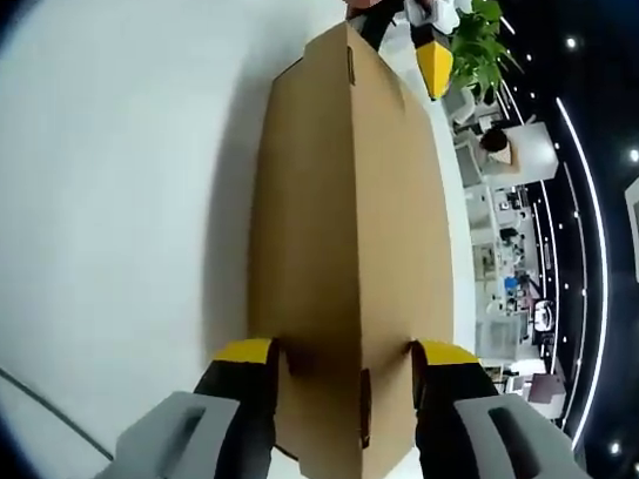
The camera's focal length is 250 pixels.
Please tell me the depth of point (439, 349) as seen from the camera. Measure in centimeters. Format: JSON
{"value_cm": 8.7}
What's the distance to point (269, 397) from the camera position in centimeters? Format: JSON
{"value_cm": 7.6}
How long would a straight line from point (337, 140) to point (439, 349) be in centimeters? Format: JSON
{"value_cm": 10.4}
Point (230, 291) and point (290, 263): which is further from the camera? Format: JSON
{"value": "point (230, 291)"}
Judging from the image, how far is point (230, 291) from point (290, 263) in centimeters? Format: JSON
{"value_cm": 5.2}
